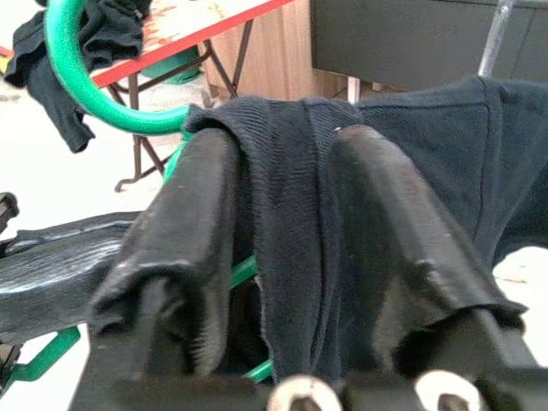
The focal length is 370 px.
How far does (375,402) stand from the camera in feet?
0.197

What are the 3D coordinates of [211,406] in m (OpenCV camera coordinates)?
(-0.009, 0.031, 0.057)

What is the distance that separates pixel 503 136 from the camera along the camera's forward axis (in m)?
0.149

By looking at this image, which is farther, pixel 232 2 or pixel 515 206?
pixel 232 2

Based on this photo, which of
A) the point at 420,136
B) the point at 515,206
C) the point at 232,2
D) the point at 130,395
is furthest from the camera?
the point at 232,2

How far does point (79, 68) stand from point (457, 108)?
12.5 centimetres

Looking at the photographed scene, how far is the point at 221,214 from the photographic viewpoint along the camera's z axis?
0.212 ft

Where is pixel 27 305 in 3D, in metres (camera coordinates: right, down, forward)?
(-0.077, 0.031, 0.118)

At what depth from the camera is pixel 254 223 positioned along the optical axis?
9.6cm

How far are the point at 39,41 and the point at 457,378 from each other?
0.654 metres

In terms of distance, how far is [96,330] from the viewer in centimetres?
6.4

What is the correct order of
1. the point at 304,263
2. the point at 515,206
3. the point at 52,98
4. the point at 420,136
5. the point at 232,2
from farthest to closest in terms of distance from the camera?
the point at 232,2
the point at 52,98
the point at 515,206
the point at 420,136
the point at 304,263

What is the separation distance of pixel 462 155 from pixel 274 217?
0.089 metres

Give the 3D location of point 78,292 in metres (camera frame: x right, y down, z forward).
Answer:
(-0.062, 0.027, 0.119)

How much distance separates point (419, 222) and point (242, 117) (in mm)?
49

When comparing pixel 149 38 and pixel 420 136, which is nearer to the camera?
pixel 420 136

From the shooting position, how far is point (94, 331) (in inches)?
2.51

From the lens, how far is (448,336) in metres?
0.068

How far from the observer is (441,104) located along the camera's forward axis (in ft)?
0.437

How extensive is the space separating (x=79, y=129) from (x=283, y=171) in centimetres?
54.9

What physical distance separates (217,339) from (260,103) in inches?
2.35

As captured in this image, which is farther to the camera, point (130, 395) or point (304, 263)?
point (304, 263)

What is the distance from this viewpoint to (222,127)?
88 mm
